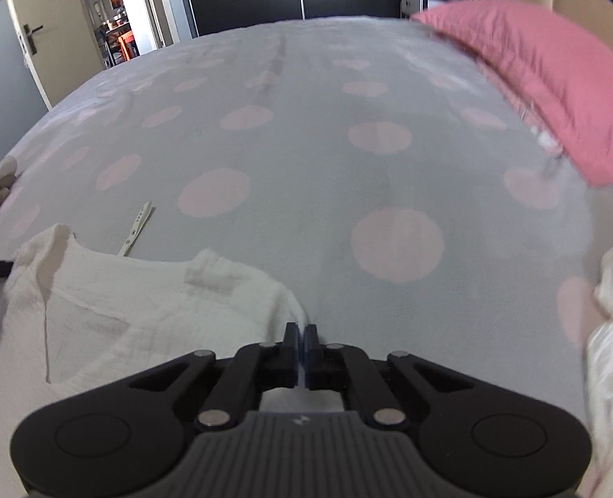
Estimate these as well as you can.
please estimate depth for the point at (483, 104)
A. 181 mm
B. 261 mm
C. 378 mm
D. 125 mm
C. 378 mm
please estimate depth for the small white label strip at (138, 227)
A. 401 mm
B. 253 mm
B. 253 mm
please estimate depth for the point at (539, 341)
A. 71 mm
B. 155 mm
B. 155 mm
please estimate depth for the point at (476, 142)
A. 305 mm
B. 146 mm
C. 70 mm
A. 305 mm
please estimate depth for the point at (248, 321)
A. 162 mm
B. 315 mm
A. 162 mm
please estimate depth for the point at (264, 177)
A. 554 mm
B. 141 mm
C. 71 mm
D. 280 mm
D. 280 mm
